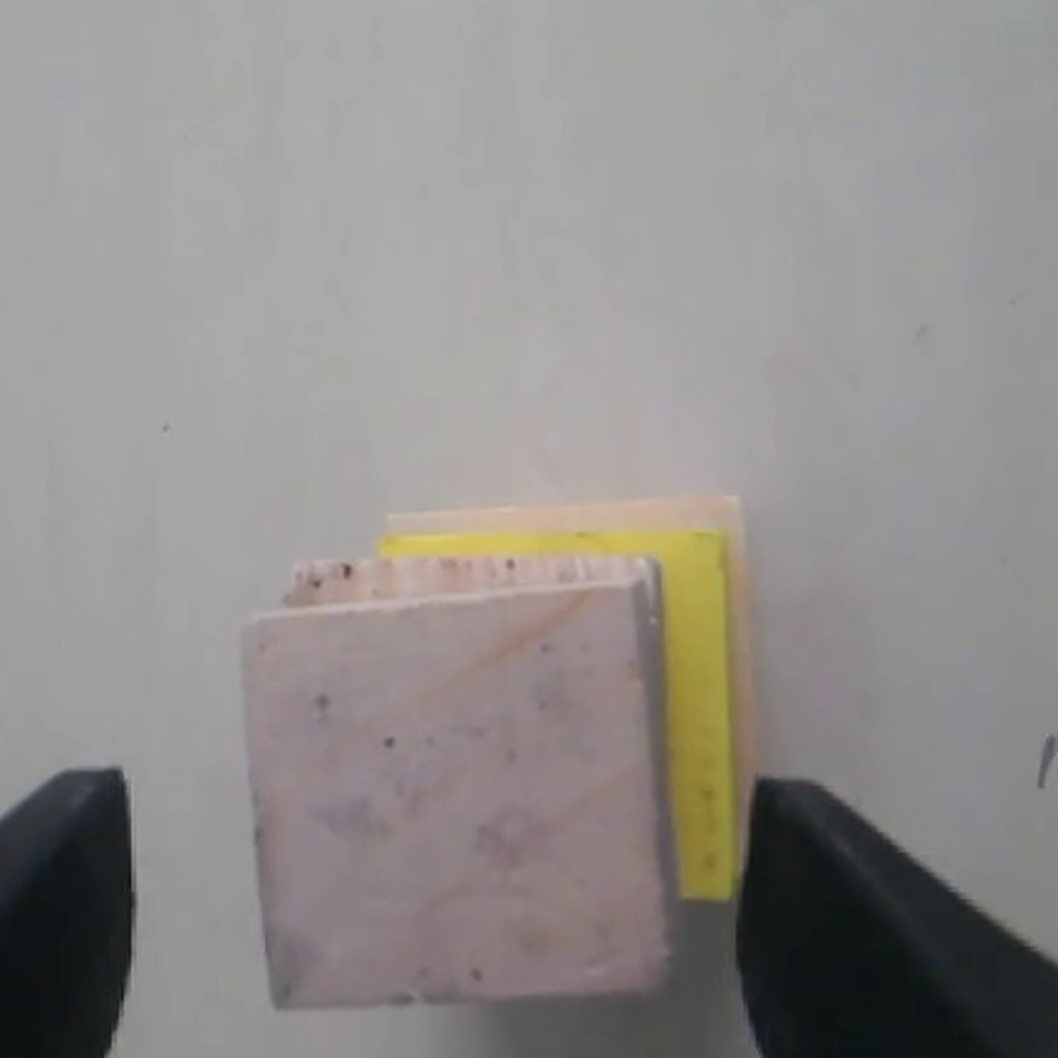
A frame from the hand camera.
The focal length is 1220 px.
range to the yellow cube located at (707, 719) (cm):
20
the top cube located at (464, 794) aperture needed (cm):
4
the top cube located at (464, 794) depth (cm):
12
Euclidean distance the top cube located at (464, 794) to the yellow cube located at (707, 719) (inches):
4
